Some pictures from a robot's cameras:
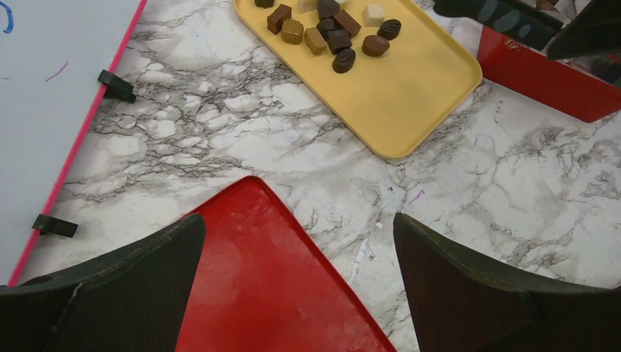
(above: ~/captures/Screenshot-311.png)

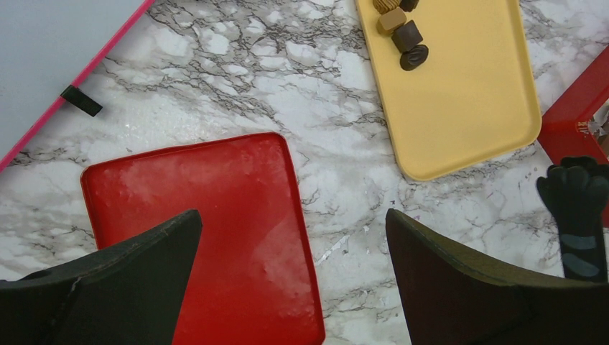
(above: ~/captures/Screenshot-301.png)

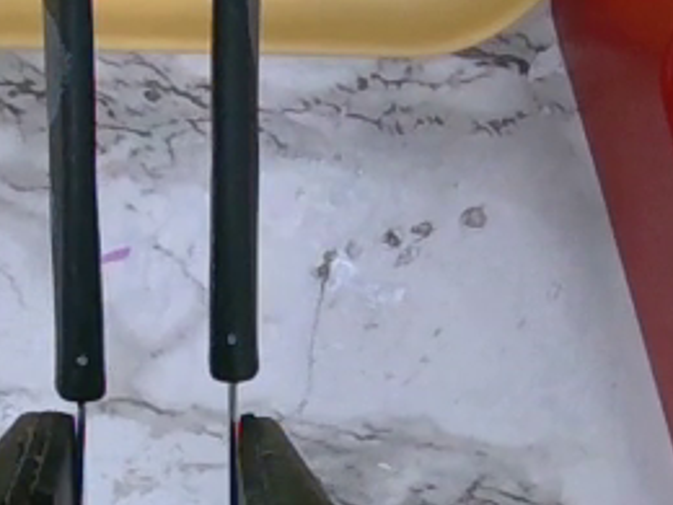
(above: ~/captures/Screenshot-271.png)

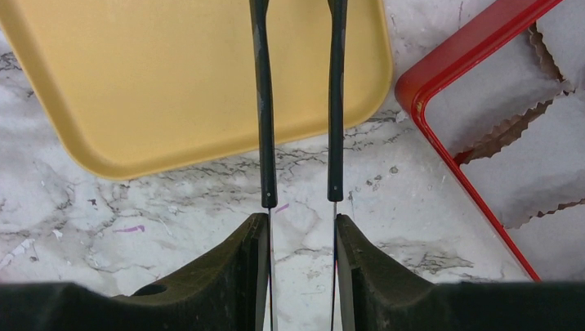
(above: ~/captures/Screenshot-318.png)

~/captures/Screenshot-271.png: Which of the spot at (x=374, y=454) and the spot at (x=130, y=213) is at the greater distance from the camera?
The spot at (x=374, y=454)

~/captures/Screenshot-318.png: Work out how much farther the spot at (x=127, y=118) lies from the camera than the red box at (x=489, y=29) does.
About 8.2 cm

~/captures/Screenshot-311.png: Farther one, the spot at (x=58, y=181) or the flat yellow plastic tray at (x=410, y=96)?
The flat yellow plastic tray at (x=410, y=96)

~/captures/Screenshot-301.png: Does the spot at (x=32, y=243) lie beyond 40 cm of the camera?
No

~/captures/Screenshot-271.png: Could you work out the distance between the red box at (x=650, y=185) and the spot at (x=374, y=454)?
About 10.0 cm

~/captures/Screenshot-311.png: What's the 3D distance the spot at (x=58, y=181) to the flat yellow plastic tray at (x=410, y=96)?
About 40.1 cm

